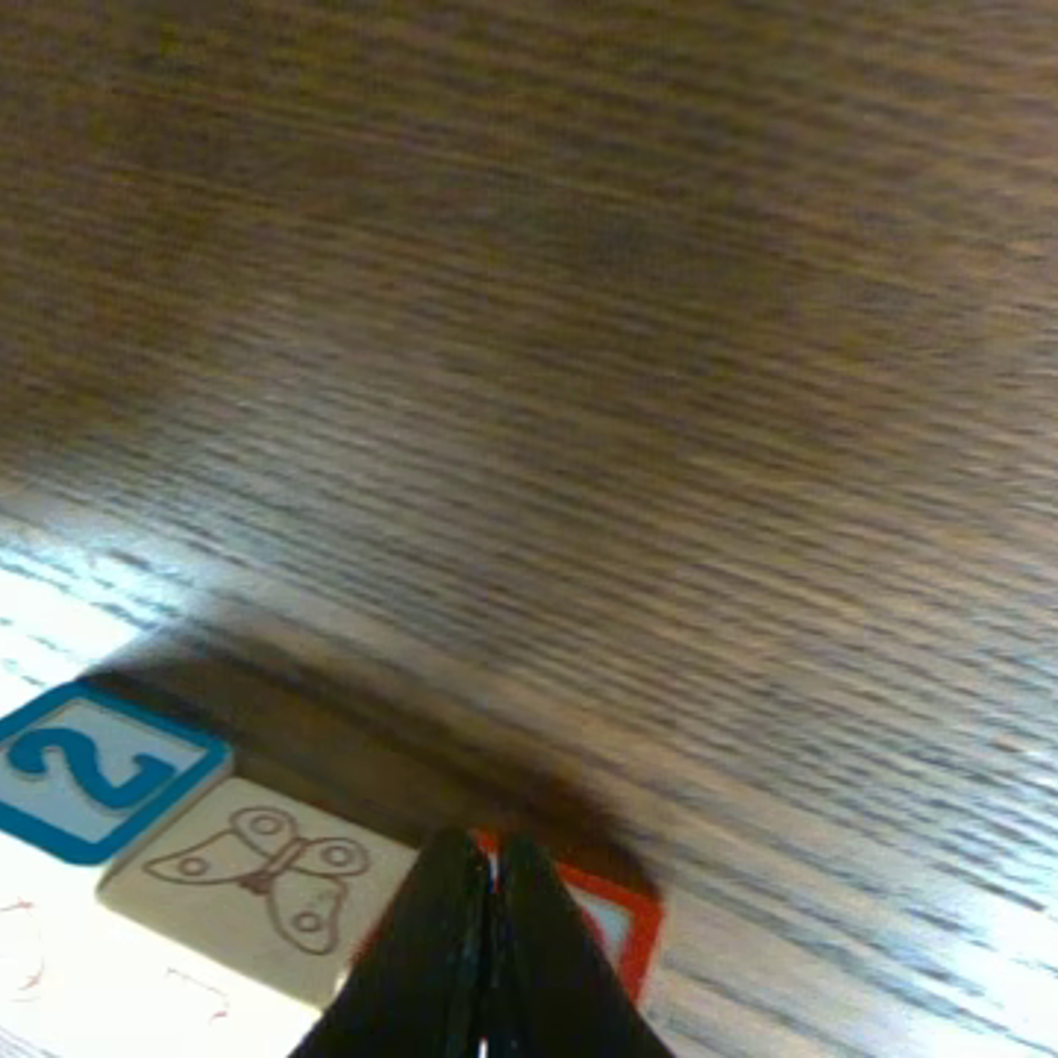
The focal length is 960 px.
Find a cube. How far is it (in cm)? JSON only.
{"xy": [248, 897], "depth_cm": 11.0}
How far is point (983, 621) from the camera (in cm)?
9.5
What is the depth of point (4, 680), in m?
0.146
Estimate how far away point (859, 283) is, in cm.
9.1
